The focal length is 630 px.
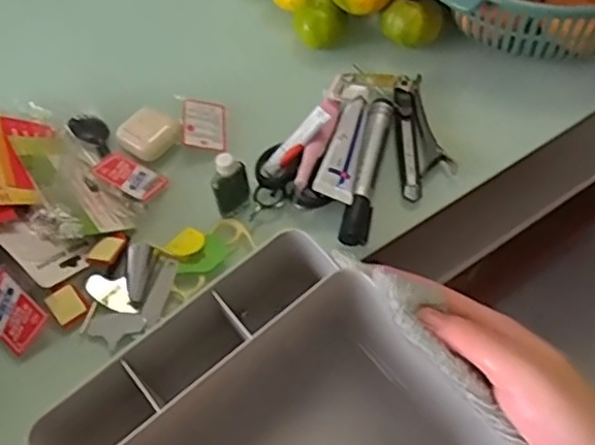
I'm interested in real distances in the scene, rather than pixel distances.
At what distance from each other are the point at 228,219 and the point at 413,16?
0.776 ft

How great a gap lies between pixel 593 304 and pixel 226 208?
2.284 ft

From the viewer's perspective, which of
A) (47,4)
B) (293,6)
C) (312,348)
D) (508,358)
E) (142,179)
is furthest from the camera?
(47,4)

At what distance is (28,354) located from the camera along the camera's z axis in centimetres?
42.6

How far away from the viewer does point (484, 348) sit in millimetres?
289

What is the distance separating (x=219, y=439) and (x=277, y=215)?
0.167 m

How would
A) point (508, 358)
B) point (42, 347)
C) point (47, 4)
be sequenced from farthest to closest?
point (47, 4), point (42, 347), point (508, 358)

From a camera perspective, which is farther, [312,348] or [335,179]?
[335,179]

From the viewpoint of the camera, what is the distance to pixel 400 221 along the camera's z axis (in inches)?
18.36

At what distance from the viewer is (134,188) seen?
18.69 inches

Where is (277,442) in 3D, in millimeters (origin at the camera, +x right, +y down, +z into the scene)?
(-12, 132, 378)

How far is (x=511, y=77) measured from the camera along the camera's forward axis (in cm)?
54.1

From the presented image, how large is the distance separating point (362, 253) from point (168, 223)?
0.485ft

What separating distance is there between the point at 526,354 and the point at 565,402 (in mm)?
25

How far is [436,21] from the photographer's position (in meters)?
0.543

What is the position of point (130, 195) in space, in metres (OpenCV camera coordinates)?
(-0.124, -0.020, 0.470)

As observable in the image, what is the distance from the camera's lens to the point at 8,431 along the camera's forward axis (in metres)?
0.413

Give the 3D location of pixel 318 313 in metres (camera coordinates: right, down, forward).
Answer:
(0.013, 0.056, 0.386)

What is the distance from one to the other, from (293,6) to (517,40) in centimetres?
19.8

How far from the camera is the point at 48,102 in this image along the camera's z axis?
778mm

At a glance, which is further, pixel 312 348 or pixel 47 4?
pixel 47 4

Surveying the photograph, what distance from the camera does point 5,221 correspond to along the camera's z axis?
43.4 centimetres
